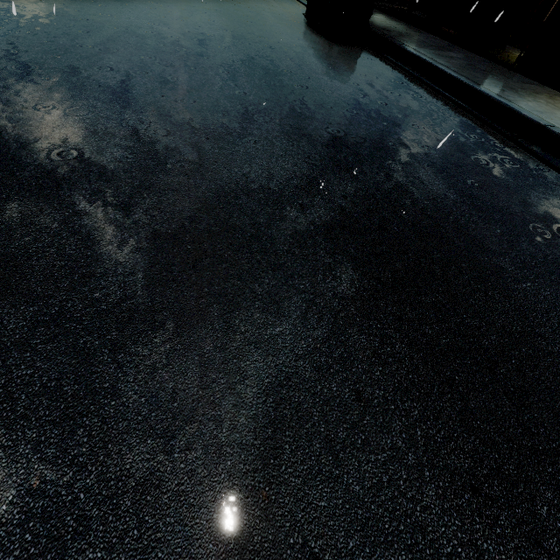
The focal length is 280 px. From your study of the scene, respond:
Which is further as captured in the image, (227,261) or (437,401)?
(227,261)

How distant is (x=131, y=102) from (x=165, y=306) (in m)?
3.29

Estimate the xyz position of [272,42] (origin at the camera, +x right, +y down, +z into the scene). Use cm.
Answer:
(-18, -580, 684)

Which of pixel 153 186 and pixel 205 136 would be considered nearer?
pixel 153 186

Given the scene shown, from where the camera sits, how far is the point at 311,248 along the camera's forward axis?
92.7 inches

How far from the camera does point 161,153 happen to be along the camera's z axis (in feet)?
9.70

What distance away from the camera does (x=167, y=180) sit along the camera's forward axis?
2.67 metres

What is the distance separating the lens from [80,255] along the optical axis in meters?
1.97

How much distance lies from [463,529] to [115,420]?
1711 millimetres

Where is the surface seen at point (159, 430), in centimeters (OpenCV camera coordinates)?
(-59, 73, 137)

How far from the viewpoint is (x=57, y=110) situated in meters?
3.22

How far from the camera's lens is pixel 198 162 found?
295 centimetres

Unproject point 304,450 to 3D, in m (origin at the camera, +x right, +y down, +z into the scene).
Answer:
(0.12, 0.85, 1.40)

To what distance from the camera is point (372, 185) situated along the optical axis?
314cm

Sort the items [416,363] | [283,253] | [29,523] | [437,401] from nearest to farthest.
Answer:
[29,523]
[437,401]
[416,363]
[283,253]

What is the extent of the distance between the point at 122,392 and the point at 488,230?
3490 millimetres

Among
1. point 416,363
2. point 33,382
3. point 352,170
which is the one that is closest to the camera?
point 33,382

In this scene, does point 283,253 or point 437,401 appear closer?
point 437,401

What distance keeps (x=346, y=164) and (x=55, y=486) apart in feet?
11.8

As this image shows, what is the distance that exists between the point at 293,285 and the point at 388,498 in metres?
1.31

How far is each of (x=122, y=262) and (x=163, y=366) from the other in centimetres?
86

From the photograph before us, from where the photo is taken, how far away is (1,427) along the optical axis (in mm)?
1288

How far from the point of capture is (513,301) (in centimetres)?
229
